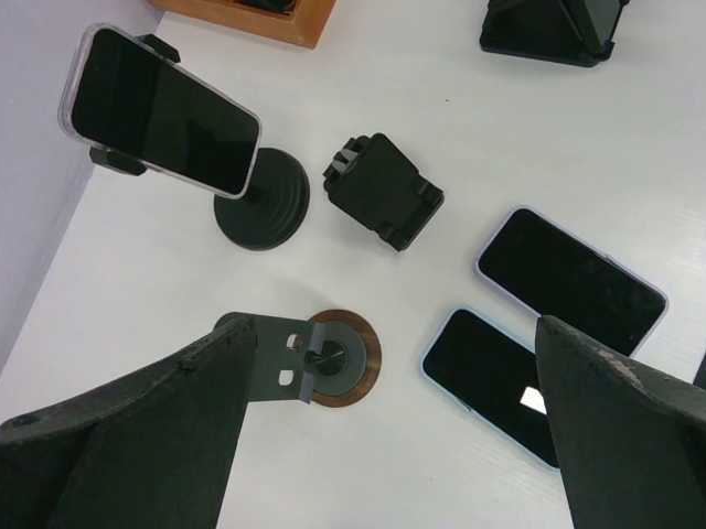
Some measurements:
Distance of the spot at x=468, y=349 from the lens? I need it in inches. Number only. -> 16
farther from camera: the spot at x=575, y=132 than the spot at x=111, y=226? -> Nope
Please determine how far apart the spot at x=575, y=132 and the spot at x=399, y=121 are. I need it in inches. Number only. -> 7
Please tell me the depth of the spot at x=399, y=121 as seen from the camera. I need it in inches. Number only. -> 19
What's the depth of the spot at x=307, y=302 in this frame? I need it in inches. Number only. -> 19
